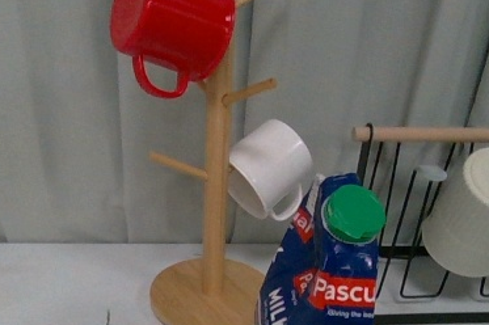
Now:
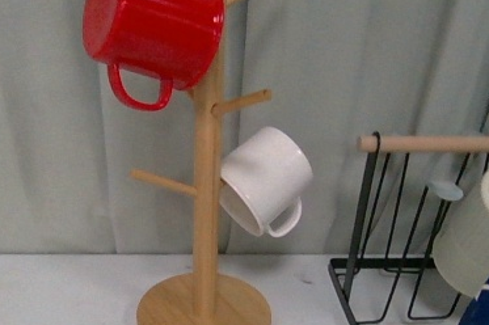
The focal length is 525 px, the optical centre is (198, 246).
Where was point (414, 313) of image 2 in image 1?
[406, 293]
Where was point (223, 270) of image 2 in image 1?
[229, 256]
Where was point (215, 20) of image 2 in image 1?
[227, 19]
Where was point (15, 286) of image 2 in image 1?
[34, 270]
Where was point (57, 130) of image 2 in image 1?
[77, 123]
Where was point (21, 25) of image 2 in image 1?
[49, 26]
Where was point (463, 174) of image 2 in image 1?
[450, 164]
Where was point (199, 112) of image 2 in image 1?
[211, 101]
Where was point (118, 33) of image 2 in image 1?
[144, 28]
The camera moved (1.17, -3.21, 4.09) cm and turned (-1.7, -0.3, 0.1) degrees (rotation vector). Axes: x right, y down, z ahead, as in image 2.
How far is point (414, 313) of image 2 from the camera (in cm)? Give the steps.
In image 1: (406, 293)
Lens distortion: small
Without the rotation = (406, 293) rotated by (1.7, 0.3, -0.1) degrees = (409, 277)
Shift in y = 277 - 313 = -36 px
Pixels from centre = 277 - 246 = 31 px
Depth = (focal length · move down - pixels from centre · move ahead) / shift = (525 · (-3.21) - 31 · 4.09) / (-36) = (-1685.25 - 126.79) / (-36) = -1812.04 / (-36) = 50.3 cm
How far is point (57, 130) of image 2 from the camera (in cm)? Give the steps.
In image 1: (77, 123)
Lens distortion: small
Without the rotation = (77, 123) rotated by (1.7, 0.3, -0.1) degrees = (79, 107)
Shift in y = 107 - 130 = -23 px
Pixels from centre = 107 - 246 = -139 px
Depth = (focal length · move down - pixels from centre · move ahead) / shift = (525 · (-3.21) - (-139) · 4.09) / (-23) = (-1685.25 - (-568.51)) / (-23) = -1116.74 / (-23) = 48.6 cm
